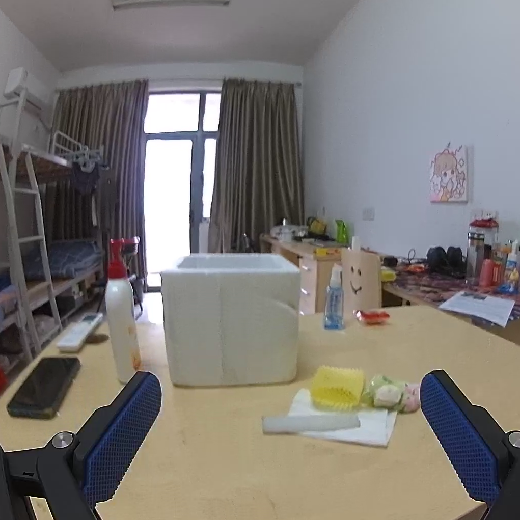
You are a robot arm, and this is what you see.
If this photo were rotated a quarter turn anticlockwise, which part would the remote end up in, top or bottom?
bottom
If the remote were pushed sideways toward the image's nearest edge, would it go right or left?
left
